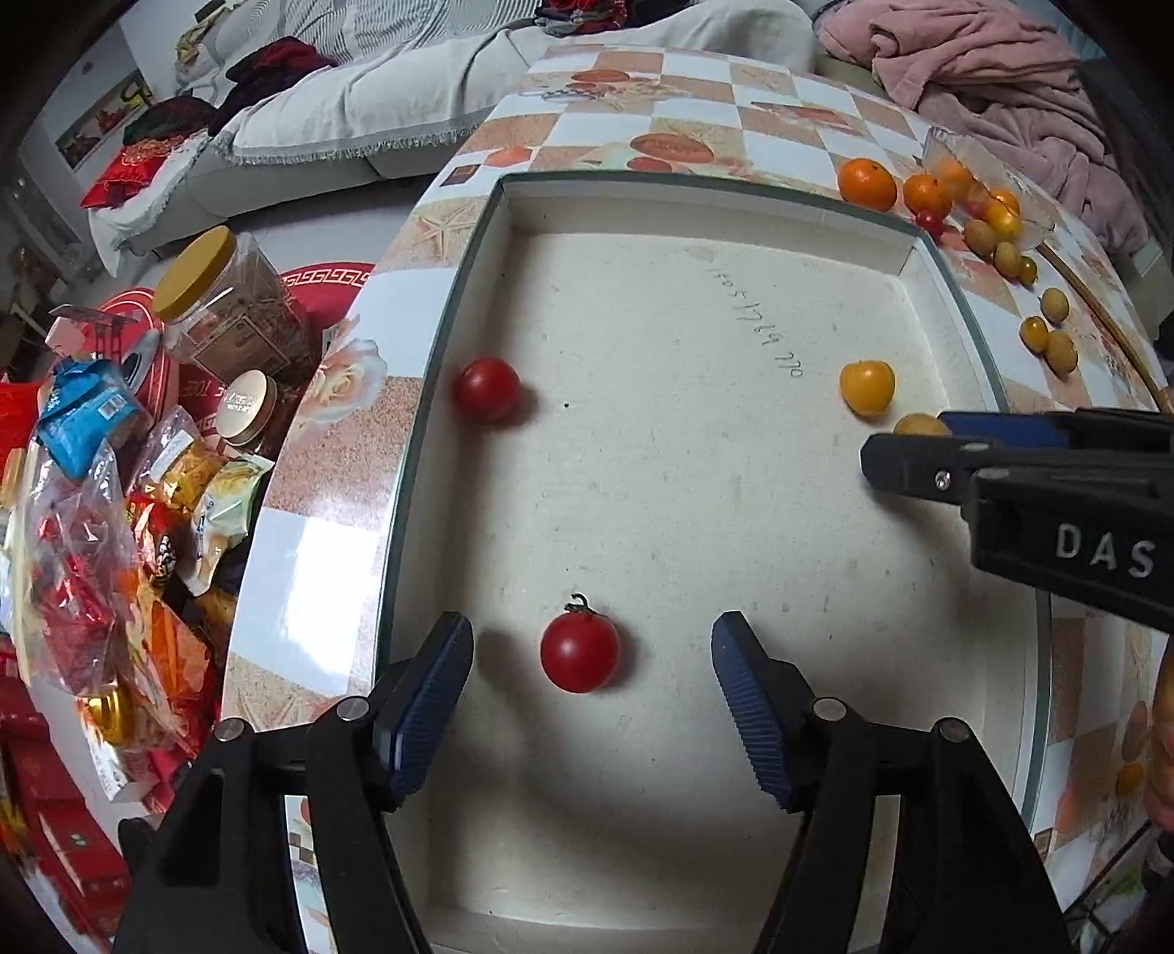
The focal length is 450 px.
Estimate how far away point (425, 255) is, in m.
0.19
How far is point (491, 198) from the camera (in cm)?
15.9
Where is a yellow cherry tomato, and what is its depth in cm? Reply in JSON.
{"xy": [866, 382], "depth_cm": 13.7}
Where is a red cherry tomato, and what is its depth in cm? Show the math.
Location: (580, 641)
Opposite edges: (549, 625), (613, 674)
Apparent span = √((613 - 549)² + (674 - 625)²) = 81 px
True span ≈ 2.1 cm
Distance from the camera = focal length · true span / apparent span = 450 · 2.1 / 81 = 11.7 cm
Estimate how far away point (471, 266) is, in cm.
14.3
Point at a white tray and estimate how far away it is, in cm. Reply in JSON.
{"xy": [679, 475], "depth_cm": 14.6}
